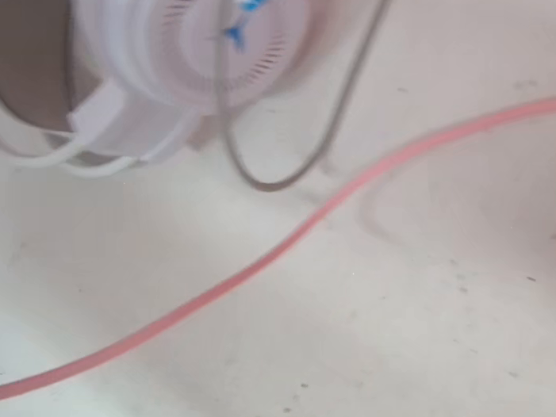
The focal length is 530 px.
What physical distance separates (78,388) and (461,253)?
218 millimetres

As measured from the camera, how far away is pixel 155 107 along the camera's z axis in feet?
0.842

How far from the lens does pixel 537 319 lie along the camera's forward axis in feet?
0.629

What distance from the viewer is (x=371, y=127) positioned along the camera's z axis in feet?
0.810

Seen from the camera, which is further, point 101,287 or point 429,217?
point 101,287

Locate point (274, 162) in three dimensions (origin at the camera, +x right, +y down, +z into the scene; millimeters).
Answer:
(1, -21, 273)

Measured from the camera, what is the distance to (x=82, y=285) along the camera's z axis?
1.077 feet

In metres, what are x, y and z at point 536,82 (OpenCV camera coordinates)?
(0.109, -0.050, 0.208)

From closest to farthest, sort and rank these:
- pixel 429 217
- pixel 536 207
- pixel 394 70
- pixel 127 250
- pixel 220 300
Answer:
1. pixel 536 207
2. pixel 429 217
3. pixel 394 70
4. pixel 220 300
5. pixel 127 250

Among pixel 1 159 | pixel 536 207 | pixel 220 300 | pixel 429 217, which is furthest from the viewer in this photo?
pixel 1 159

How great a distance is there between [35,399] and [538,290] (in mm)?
278

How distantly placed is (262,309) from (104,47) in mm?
123

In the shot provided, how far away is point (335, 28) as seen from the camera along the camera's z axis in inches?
10.53

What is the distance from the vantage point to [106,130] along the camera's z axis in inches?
10.21

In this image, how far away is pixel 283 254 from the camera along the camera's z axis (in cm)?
26.1

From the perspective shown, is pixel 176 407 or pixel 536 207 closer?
pixel 536 207

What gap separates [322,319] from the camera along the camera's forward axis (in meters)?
0.243

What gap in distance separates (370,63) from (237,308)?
12.8 centimetres

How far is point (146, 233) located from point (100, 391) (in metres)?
0.081

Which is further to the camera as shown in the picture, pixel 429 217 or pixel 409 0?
pixel 409 0

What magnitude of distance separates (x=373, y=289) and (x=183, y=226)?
112 millimetres

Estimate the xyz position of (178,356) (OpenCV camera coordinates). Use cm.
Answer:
(-4.6, 7.0, 28.3)

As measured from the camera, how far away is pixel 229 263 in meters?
0.276
